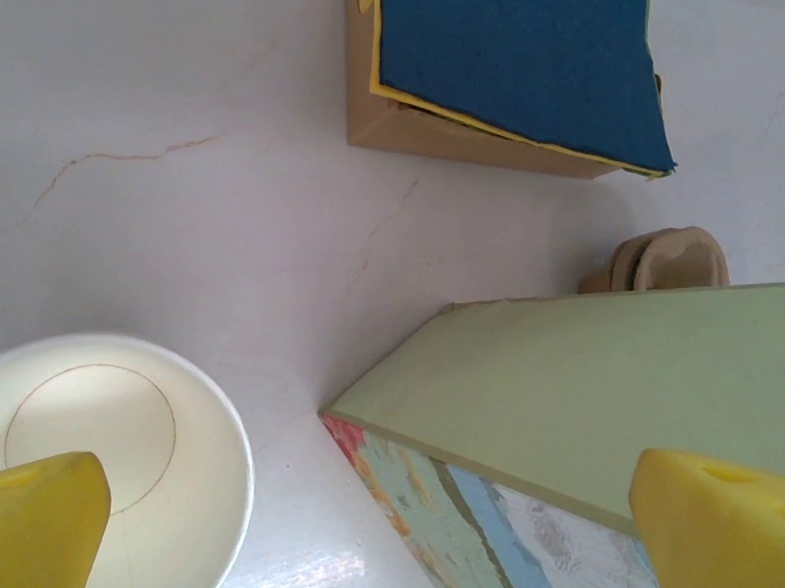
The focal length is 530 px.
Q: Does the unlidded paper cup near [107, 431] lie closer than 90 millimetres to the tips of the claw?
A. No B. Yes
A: A. No
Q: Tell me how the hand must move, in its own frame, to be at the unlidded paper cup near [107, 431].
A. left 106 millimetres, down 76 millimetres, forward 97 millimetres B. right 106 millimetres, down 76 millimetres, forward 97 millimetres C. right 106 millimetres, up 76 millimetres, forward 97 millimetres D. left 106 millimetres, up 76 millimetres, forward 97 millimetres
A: A. left 106 millimetres, down 76 millimetres, forward 97 millimetres
